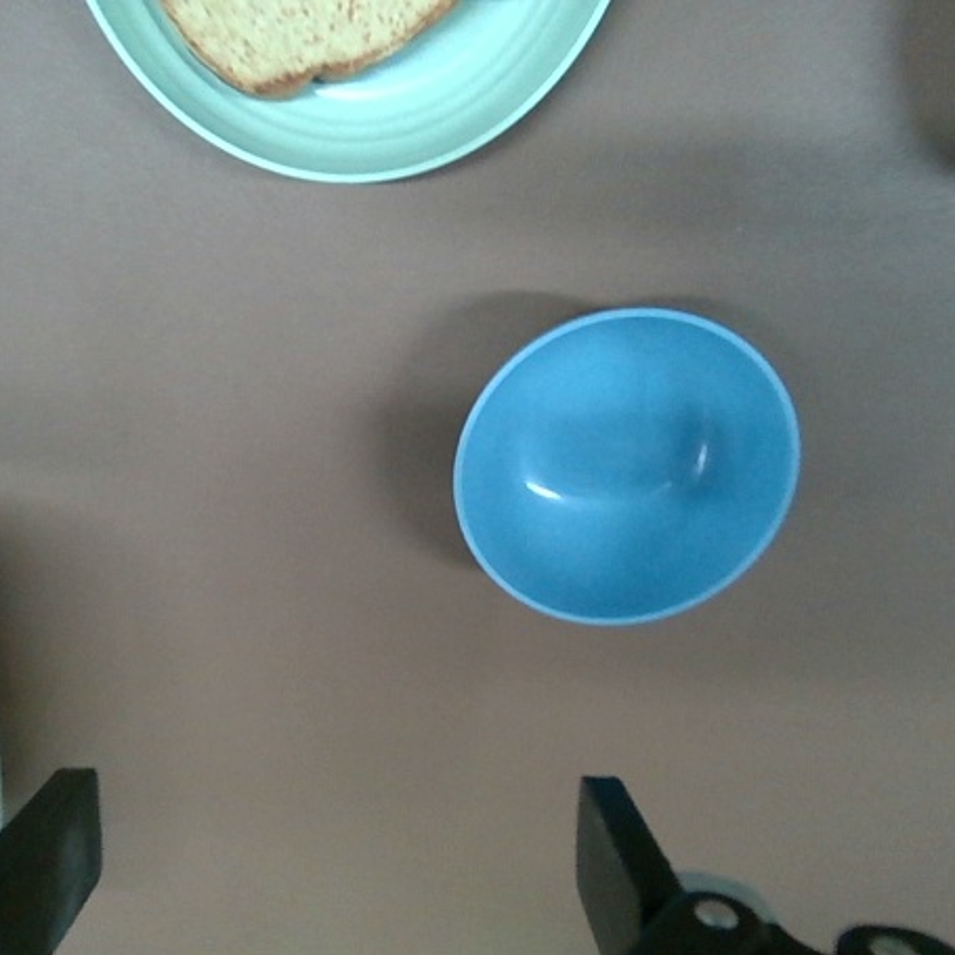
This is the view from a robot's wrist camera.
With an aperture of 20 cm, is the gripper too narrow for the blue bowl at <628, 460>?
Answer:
No.
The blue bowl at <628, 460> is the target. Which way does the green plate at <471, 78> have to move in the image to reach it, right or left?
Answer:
right
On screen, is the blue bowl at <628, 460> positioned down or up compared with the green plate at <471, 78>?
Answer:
down
